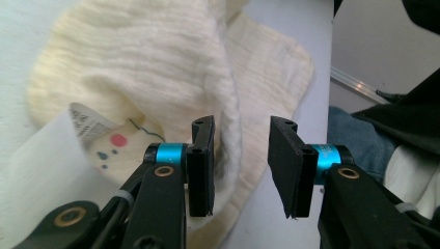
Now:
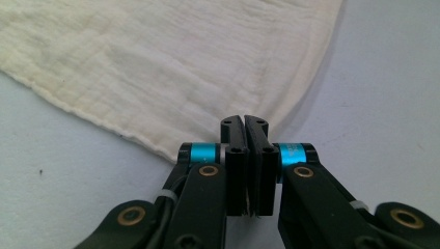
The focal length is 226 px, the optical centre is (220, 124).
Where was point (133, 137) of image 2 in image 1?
moved
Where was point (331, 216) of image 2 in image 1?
on the gripper
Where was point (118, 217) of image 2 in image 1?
on the gripper
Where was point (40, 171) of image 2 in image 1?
out of view
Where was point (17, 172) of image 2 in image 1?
out of view
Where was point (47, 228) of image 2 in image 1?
out of view
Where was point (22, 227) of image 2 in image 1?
out of view
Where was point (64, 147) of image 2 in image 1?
out of view
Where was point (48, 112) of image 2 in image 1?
out of view
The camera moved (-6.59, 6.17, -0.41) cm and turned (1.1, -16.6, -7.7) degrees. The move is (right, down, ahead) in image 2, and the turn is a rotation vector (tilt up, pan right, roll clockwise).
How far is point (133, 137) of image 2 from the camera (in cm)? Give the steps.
Same point in image 1: it moved, so can't triangulate
Estimated depth ~ 11.4 cm
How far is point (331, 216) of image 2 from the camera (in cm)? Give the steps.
Same point in image 1: it moves with the camera, so can't triangulate
Estimated depth ~ 5.3 cm
